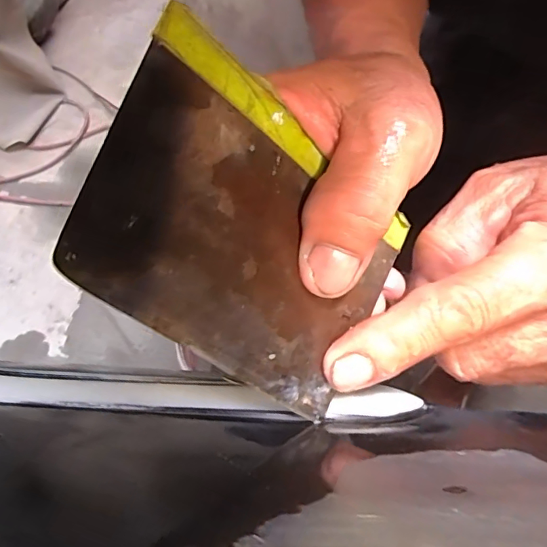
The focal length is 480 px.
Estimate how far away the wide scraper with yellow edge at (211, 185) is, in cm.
15.3
